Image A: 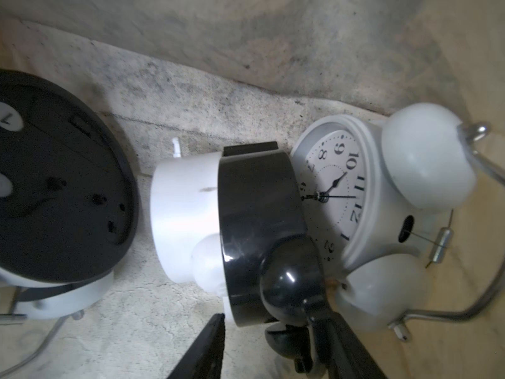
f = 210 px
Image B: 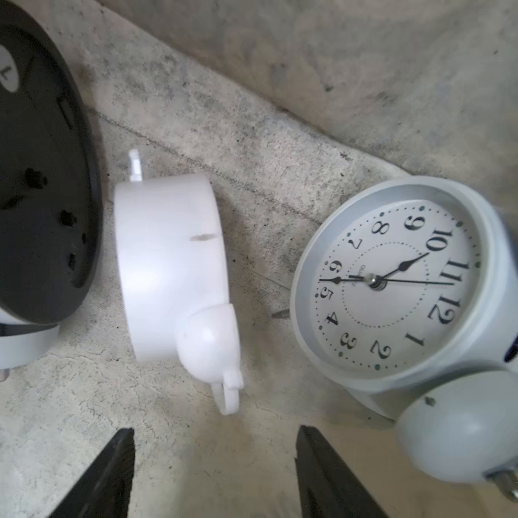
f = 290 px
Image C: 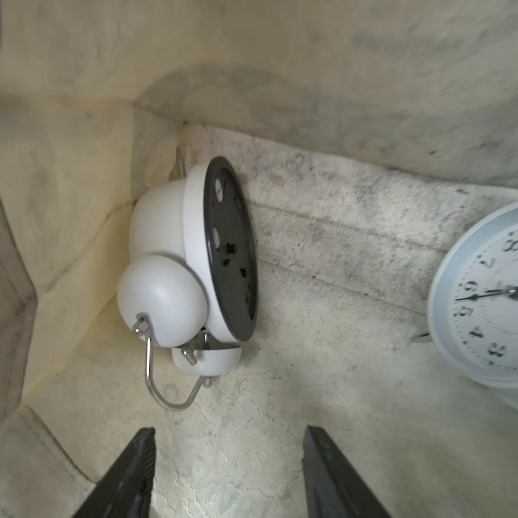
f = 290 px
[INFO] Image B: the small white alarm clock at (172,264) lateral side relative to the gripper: left
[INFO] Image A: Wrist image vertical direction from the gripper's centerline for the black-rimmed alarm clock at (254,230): up
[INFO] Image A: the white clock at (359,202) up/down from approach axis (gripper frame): 3.5 cm up
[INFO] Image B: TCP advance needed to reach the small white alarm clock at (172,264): 3.6 cm
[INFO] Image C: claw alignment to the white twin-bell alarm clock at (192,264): 2.3 cm to the left, 2.0 cm up
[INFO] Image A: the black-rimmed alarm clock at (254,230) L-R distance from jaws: 1.1 cm to the left
